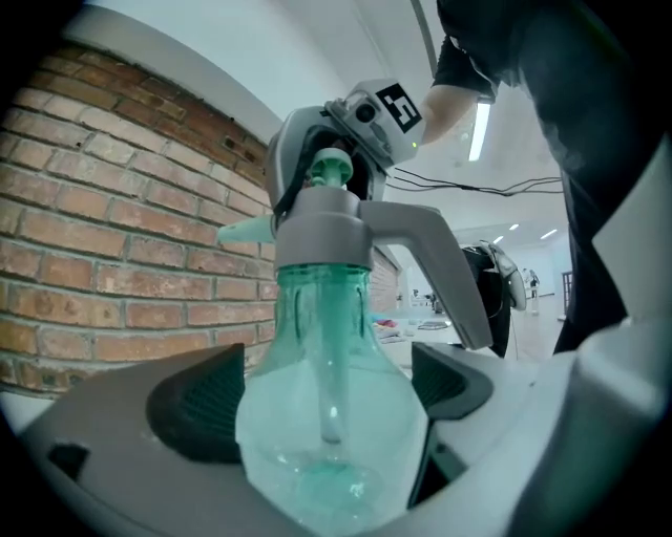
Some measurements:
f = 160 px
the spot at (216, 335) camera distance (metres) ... 0.288
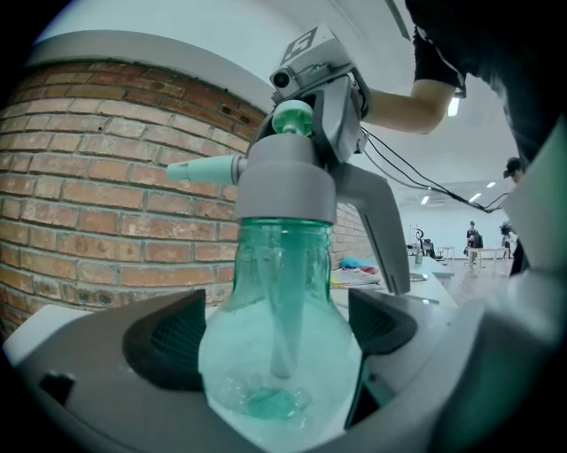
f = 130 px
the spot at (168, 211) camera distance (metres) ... 0.261
